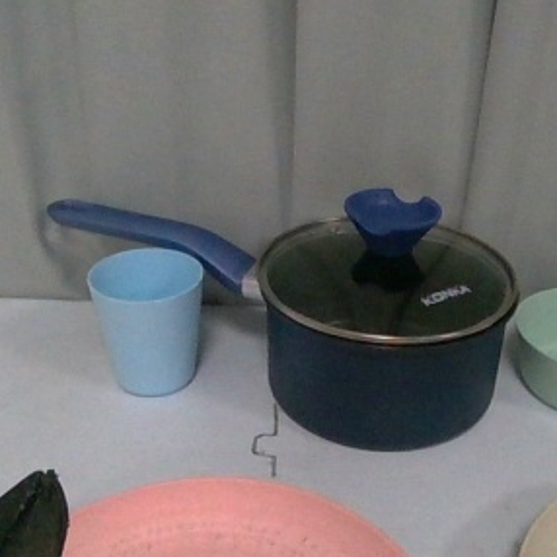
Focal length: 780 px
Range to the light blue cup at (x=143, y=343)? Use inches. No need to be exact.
It's 20 in away.
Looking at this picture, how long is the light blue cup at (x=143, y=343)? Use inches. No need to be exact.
I'd put the light blue cup at (x=143, y=343) at 4 in.
